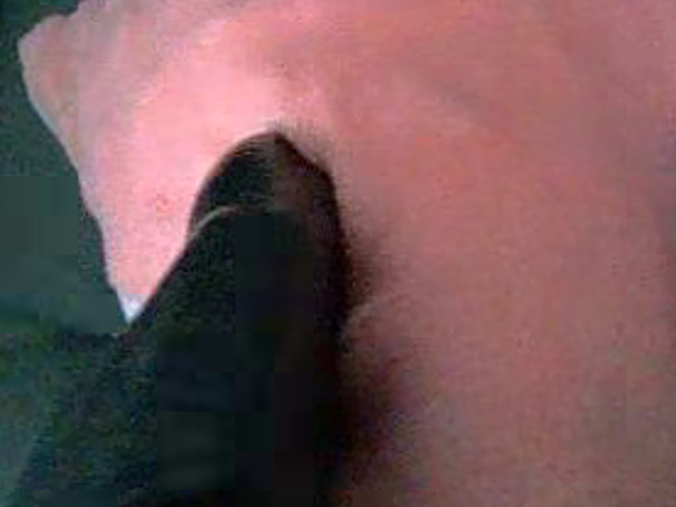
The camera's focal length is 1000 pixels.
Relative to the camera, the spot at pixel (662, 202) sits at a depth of 8.5 cm.
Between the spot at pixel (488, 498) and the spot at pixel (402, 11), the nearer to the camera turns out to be the spot at pixel (488, 498).
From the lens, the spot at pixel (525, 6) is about 9.6 cm away.
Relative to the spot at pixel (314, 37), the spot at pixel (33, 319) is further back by 20.2 cm.
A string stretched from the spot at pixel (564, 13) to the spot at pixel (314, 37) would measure 2.6 cm.
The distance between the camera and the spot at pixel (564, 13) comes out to 9.7 cm.
